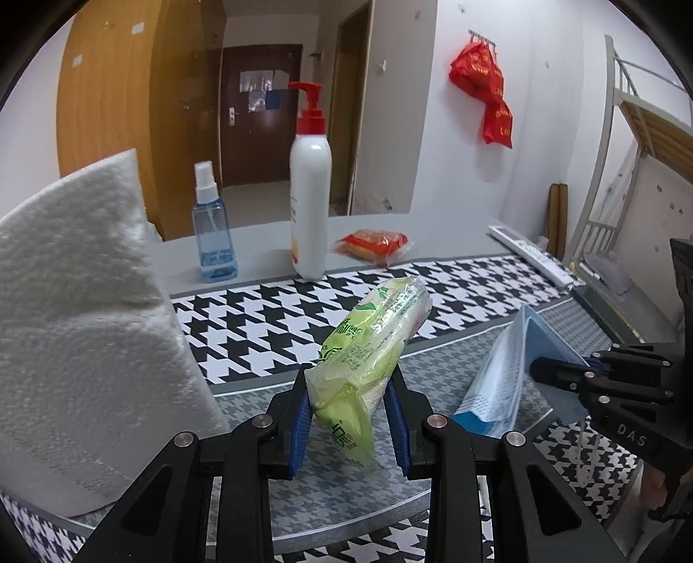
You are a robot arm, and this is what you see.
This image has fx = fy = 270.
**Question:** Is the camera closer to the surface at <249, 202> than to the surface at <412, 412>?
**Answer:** no

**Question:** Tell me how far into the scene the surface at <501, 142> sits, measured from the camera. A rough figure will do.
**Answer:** 1110 mm

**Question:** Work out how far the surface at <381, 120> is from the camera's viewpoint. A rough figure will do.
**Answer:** 1395 mm

